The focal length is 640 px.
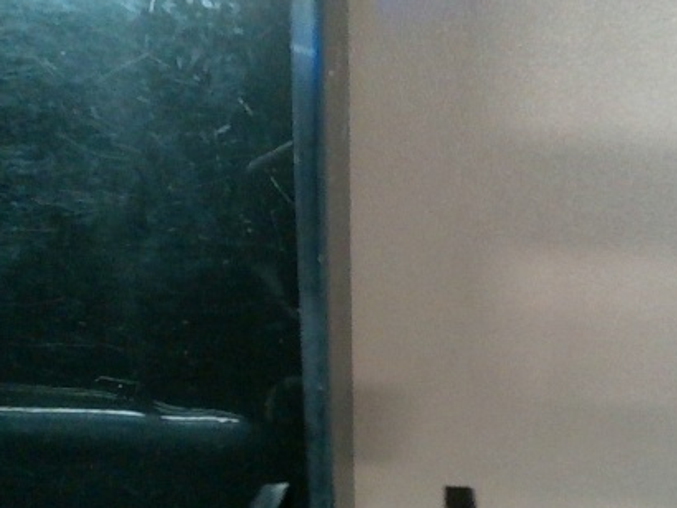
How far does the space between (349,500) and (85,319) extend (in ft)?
0.331

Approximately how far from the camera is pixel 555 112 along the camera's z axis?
6.88 inches

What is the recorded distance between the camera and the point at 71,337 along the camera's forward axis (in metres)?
0.214

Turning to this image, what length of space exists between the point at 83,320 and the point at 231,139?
0.254 feet

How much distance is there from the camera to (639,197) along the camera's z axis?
0.584 ft

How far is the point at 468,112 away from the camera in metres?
0.178

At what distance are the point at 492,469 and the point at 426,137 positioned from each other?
0.113 meters

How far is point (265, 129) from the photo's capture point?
186 millimetres

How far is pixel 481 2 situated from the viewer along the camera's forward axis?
17.0 centimetres

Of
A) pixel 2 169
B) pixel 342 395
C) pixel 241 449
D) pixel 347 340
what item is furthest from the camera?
pixel 241 449

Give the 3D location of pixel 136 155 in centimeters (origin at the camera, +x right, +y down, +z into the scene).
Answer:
(-5.8, -2.8, 19.4)

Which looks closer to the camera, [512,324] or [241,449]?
[512,324]

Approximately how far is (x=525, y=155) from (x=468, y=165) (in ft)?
0.055

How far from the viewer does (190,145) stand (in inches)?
7.51

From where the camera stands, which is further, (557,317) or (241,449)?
(241,449)

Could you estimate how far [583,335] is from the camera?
0.630ft

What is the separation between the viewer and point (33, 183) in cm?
20.0

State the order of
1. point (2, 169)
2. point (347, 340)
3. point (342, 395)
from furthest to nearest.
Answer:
point (2, 169), point (347, 340), point (342, 395)

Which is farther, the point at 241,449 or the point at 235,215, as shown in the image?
the point at 241,449

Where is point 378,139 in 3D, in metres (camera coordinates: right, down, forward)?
(0.012, -0.032, 0.183)

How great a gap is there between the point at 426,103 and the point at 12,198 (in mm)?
126

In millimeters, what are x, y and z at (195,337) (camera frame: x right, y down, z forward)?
(-45, 27, 209)
